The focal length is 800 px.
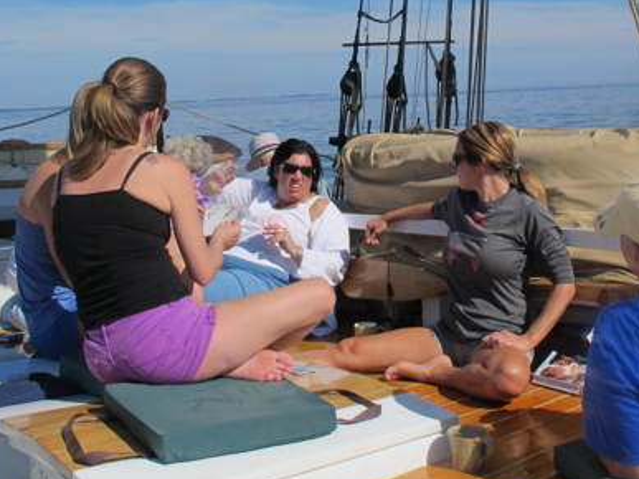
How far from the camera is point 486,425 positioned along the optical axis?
281 centimetres

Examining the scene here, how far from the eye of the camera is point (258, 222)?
4.02m

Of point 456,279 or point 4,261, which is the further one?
point 4,261

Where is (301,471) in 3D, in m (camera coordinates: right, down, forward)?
(-0.05, 0.62, 2.18)

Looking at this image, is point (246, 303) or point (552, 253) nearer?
point (246, 303)

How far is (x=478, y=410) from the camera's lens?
9.68 ft

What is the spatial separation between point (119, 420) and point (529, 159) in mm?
2073

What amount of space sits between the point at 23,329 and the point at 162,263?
2.07 m

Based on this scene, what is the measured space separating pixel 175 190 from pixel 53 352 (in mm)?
1310

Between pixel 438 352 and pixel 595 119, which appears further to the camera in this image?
pixel 595 119

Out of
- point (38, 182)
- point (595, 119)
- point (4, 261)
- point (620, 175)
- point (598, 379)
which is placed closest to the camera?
point (598, 379)

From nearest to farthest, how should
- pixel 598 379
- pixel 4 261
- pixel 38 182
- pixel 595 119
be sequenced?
1. pixel 598 379
2. pixel 38 182
3. pixel 4 261
4. pixel 595 119

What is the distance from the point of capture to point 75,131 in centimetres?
254

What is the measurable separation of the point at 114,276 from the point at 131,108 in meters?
0.51

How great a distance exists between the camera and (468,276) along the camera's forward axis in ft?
10.8

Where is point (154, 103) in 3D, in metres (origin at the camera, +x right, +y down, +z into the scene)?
(-0.52, -0.43, 2.59)

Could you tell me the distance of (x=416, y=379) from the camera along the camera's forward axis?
3.28 metres

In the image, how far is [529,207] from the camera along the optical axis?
3.22 metres

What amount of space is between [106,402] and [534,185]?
75.7 inches

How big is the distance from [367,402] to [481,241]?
95cm

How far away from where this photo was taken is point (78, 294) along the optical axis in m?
2.51

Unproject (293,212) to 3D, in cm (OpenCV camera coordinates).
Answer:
(-13, -14, 400)

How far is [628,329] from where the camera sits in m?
1.86
